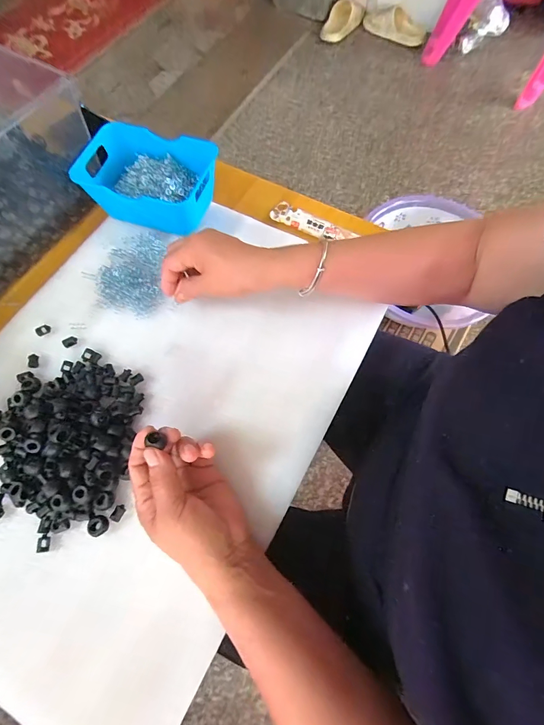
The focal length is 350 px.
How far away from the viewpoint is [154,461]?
0.29m

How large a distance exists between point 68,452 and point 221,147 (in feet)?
3.94

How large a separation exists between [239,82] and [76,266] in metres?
1.45

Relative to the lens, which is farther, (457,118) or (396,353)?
(457,118)

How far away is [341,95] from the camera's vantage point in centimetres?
135.3

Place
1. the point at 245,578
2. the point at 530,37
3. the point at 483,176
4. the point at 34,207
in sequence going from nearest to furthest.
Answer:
the point at 245,578 → the point at 34,207 → the point at 483,176 → the point at 530,37

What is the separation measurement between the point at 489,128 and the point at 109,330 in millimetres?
1549

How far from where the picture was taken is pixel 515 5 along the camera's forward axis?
4.557 feet

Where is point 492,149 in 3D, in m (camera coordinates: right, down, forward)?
(0.769, -0.742, 1.225)

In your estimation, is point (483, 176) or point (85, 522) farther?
point (483, 176)

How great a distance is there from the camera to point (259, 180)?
50.4 cm

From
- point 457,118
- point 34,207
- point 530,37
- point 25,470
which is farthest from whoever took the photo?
point 530,37

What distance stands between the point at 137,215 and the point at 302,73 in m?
1.34

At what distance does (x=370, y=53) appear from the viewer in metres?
1.42

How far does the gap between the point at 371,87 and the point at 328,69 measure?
18.5 cm

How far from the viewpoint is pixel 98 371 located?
379 millimetres

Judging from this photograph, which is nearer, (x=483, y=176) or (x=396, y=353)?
(x=396, y=353)

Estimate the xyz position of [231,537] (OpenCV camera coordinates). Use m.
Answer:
(-0.034, 0.146, 0.293)

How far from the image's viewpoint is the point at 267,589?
286 millimetres

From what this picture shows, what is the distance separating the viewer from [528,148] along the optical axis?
48.41 inches

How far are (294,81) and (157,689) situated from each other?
5.650ft

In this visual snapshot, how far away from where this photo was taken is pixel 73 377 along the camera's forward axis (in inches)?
14.80

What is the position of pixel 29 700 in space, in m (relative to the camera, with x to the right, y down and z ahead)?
(-0.182, 0.254, 0.264)
